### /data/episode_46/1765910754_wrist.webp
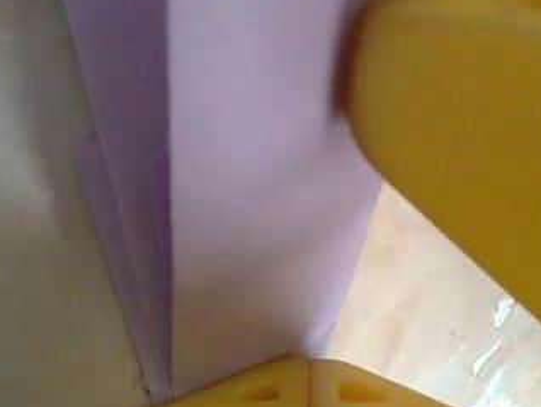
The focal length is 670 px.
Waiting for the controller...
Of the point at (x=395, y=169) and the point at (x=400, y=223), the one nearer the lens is the point at (x=395, y=169).
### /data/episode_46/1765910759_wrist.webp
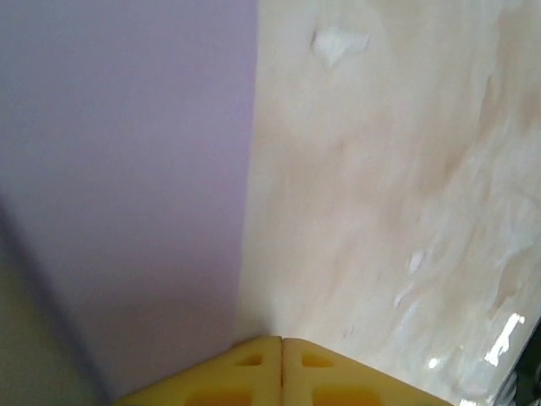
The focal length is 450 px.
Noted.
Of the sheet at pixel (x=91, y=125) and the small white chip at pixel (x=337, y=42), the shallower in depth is the sheet.
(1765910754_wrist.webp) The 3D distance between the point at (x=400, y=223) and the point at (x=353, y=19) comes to five centimetres.
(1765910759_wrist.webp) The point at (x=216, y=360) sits eight centimetres from the camera.
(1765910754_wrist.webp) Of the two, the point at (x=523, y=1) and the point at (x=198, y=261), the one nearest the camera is the point at (x=523, y=1).
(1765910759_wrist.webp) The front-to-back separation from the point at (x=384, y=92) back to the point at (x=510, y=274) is ten centimetres.
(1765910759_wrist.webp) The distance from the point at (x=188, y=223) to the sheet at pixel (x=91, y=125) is two centimetres.
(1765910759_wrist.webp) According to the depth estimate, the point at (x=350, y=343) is twelve centimetres from the camera.
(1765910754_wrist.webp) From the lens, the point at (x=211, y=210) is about seven centimetres away.
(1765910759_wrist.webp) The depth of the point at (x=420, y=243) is thirteen centimetres.
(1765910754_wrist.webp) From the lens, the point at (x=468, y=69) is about five centimetres away.
